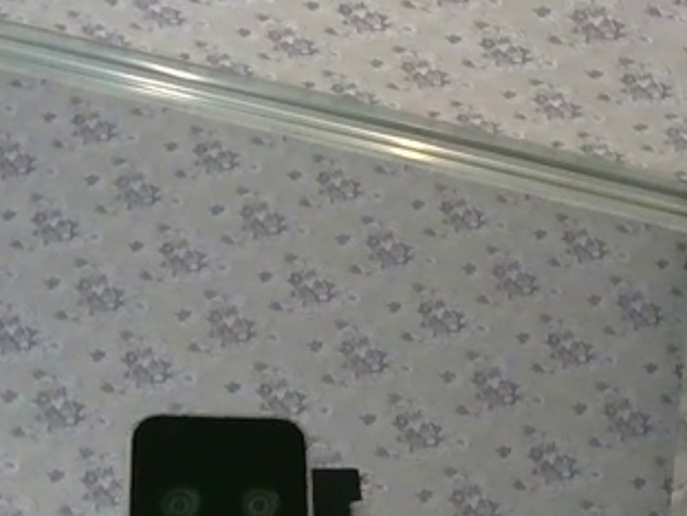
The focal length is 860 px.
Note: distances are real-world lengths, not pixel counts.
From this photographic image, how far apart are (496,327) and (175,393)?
0.314 m

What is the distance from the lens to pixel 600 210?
2.945 ft

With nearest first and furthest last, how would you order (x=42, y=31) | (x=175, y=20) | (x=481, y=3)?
(x=481, y=3) → (x=175, y=20) → (x=42, y=31)

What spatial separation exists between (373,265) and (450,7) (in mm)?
252

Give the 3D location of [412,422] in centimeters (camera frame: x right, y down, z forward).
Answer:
(6.5, 15.3, 79.2)

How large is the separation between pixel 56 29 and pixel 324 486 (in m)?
0.808

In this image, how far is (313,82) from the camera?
34.77 inches

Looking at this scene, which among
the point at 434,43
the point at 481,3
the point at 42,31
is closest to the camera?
the point at 481,3

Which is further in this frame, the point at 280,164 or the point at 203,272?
the point at 280,164

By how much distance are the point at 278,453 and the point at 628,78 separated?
2.179ft

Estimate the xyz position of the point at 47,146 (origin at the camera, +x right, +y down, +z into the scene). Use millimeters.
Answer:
(-298, -111, 888)

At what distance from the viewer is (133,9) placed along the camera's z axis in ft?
2.780

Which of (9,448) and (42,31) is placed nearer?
(9,448)

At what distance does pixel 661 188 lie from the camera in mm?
885

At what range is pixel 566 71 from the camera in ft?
2.576

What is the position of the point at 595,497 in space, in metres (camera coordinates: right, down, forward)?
(0.233, 0.221, 0.772)

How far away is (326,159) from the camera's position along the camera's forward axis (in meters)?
0.901

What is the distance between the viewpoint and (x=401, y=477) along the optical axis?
769 mm

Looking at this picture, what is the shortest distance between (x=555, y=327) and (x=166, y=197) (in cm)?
40.8

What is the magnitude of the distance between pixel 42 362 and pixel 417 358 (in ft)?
1.143

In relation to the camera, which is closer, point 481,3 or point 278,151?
point 481,3

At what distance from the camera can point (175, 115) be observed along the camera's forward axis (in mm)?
912

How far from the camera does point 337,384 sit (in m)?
0.803
